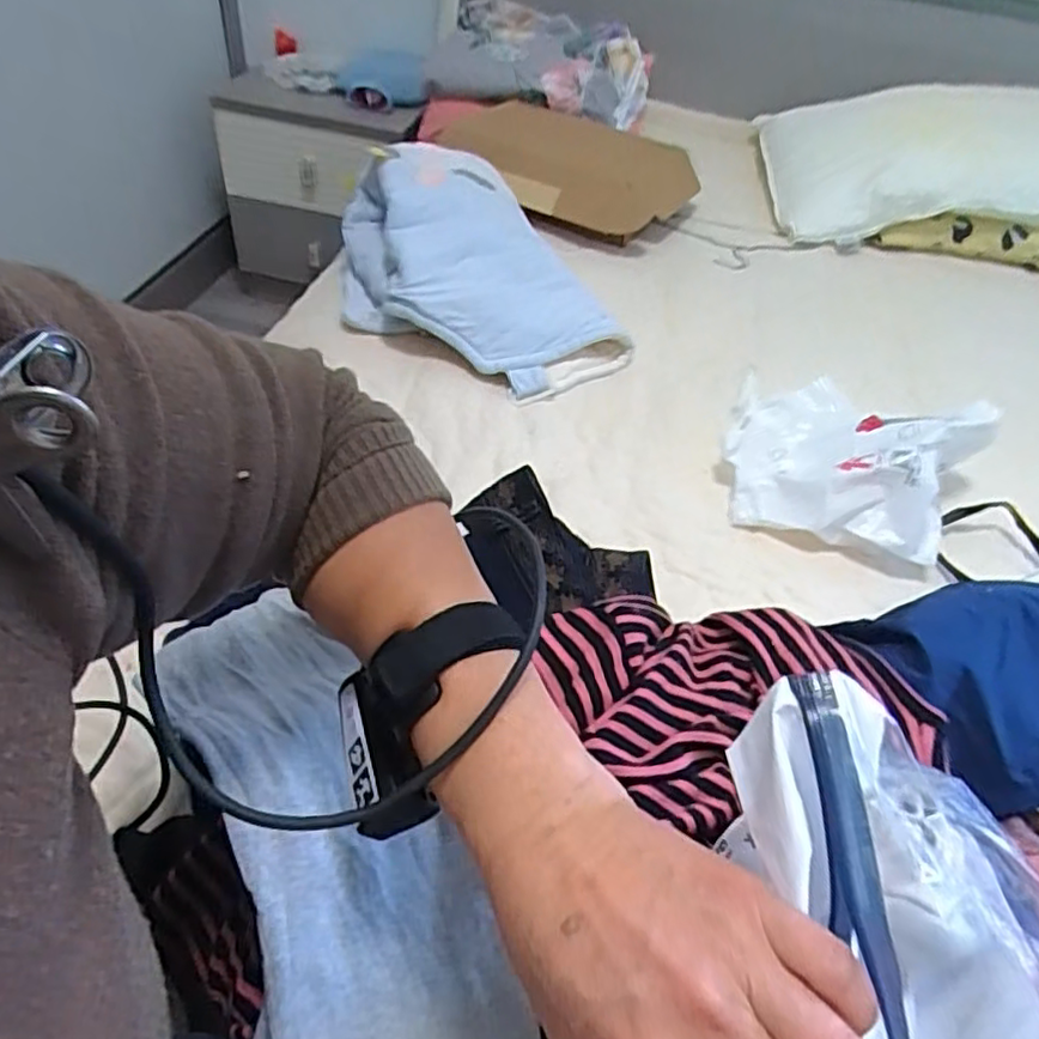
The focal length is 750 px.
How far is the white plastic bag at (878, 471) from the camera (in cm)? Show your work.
Edges: (742, 386), (991, 443)
Real span ≈ 29.2 cm
Span in pixels = √((991 − 742)² + (443 − 386)²) = 255 px
Distance = focal length × real span ÷ span in pixels = 750 × 29.2 ÷ 255 = 85.9 cm
